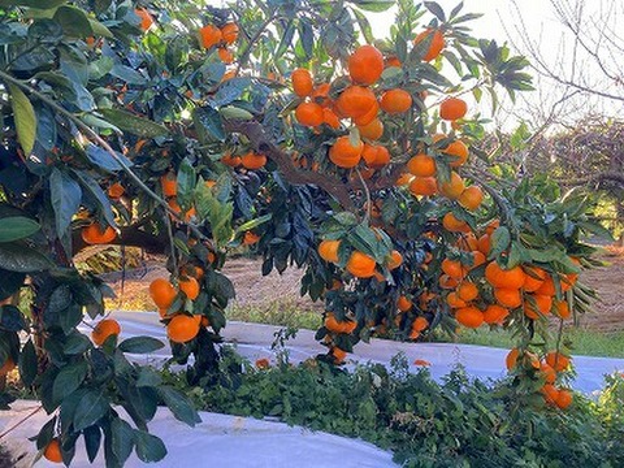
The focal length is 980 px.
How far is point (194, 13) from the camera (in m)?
2.33
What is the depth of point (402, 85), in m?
1.77
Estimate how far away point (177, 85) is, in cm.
172.4
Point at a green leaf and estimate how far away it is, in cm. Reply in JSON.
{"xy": [24, 118], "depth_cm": 125.3}
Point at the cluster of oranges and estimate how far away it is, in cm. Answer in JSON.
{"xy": [178, 319], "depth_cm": 175.9}
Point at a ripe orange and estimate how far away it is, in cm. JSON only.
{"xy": [356, 103], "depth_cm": 168.7}
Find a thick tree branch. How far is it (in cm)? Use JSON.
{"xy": [289, 165], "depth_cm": 198.7}
